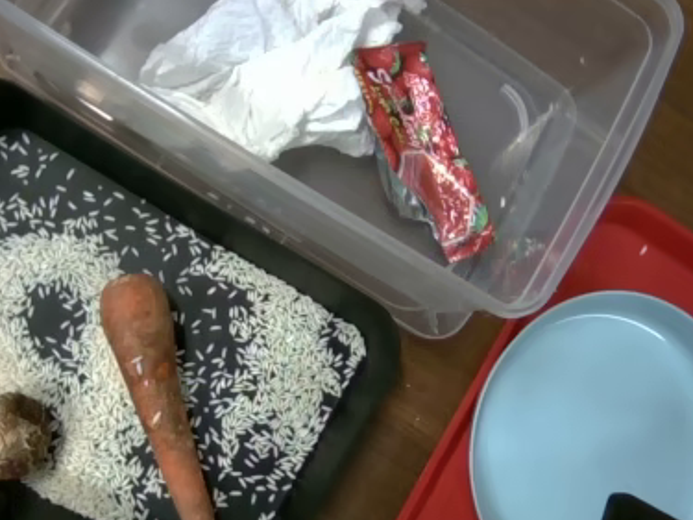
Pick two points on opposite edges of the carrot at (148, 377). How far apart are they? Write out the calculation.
Physical span ≈ 13.0 cm
Edge pixels: (127, 277), (179, 517)
Apparent span = √((179 - 127)² + (517 - 277)²) = 246 px
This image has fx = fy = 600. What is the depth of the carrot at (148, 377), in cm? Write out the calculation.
Distance from the camera = focal length × physical span / apparent span = 600 × 13.0 / 246 = 31.7 cm
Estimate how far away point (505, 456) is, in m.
0.355
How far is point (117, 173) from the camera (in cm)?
33.4
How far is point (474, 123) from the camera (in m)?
0.375
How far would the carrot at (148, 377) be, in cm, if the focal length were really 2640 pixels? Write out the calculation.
Distance from the camera = focal length × physical span / apparent span = 2640 × 13.0 / 246 = 139.5 cm
